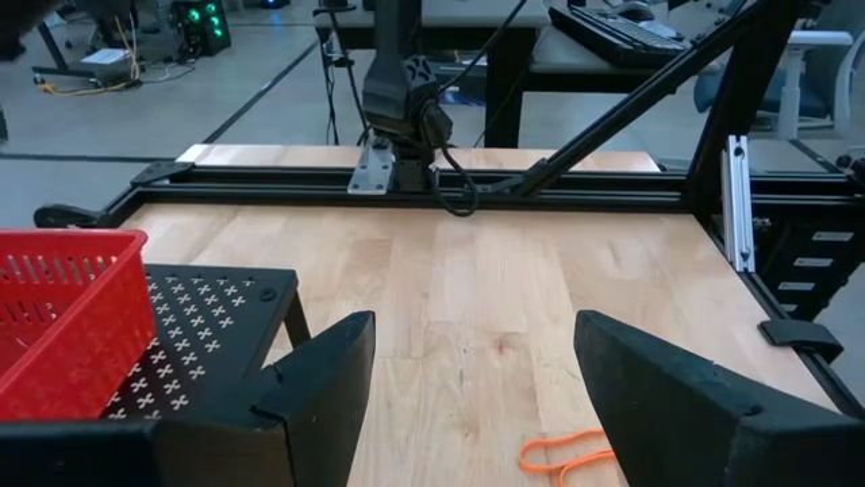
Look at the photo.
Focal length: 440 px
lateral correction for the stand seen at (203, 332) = Left.
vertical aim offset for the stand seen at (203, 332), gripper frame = Down: 6.2 centimetres.
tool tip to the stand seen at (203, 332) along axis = 10.0 centimetres.
